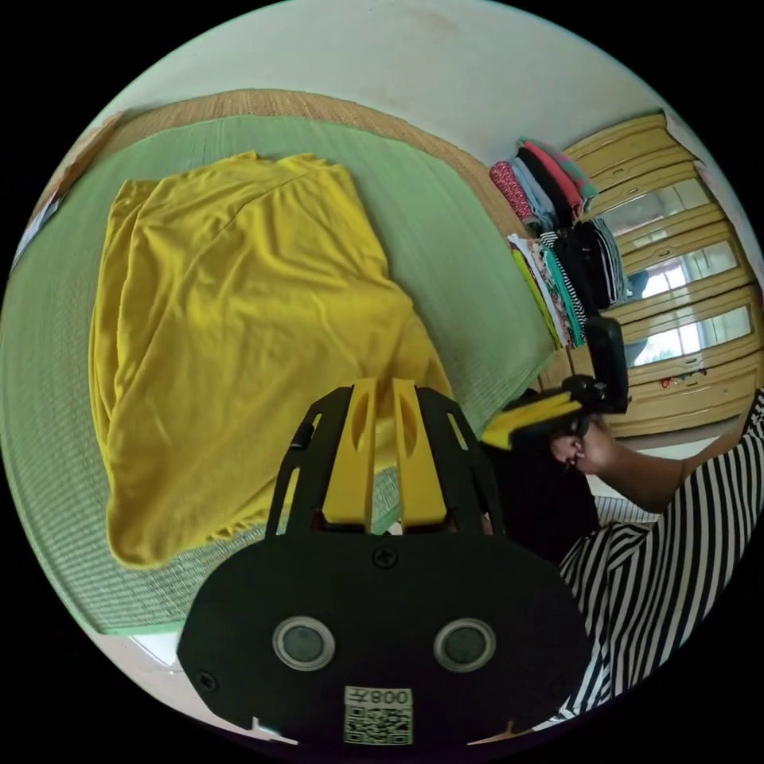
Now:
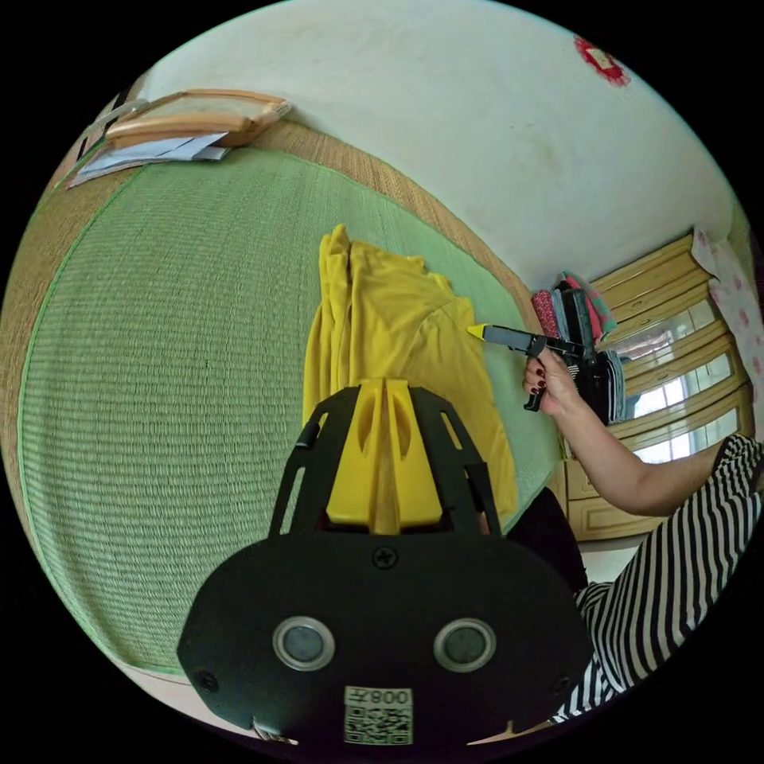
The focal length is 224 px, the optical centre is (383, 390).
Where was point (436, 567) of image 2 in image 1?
on the gripper
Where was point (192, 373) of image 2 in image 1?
out of view
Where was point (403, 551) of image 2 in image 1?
on the gripper
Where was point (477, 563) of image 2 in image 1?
on the gripper
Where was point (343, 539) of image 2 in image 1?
on the gripper
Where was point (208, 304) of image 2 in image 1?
out of view
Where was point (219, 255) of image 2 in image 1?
out of view
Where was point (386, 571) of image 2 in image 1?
on the gripper
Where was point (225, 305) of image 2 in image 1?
out of view
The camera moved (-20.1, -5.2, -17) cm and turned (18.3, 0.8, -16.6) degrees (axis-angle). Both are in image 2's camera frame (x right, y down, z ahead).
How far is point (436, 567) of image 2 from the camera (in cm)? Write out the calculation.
Same point in image 1: it moves with the camera, so can't triangulate
Depth ~ 4.5 cm
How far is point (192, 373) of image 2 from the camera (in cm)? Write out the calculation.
Same point in image 1: out of view, so can't triangulate
Depth ~ 20.3 cm
